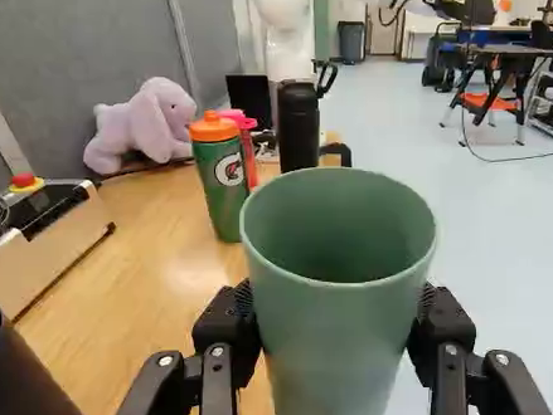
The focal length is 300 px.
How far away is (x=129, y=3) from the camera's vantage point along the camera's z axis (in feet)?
3.37

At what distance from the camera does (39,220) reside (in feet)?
1.62

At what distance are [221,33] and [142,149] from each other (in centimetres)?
121.5

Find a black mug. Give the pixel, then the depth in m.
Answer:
(299, 126), 0.517 m

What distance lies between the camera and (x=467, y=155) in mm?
2431

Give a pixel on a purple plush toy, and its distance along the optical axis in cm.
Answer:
(141, 126), 78.1 cm

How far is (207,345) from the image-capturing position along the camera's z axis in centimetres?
12.9

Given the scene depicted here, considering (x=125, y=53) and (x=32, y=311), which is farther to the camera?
(x=125, y=53)

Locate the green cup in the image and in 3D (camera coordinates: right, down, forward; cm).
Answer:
(333, 370), at (2.2, 6.3, 11.2)

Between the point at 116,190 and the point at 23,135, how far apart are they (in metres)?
0.19

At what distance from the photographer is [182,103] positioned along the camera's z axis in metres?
0.82

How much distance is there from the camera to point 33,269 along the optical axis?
0.48 meters

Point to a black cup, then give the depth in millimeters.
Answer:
(4, 408), 230 millimeters

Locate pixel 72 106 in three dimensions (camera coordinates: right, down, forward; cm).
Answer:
(-47.4, -23.9, 82.7)

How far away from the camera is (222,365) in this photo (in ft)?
0.39

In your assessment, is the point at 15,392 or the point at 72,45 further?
the point at 72,45

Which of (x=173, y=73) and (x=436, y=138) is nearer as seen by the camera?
(x=173, y=73)

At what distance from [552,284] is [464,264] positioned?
0.39 m

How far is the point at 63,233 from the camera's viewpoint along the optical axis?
0.53m

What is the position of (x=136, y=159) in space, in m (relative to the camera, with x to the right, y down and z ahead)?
(-0.370, -0.131, 0.917)

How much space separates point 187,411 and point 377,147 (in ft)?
9.33

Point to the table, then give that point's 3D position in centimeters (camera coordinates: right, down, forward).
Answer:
(179, 281), at (-14.3, 11.3, 49.3)
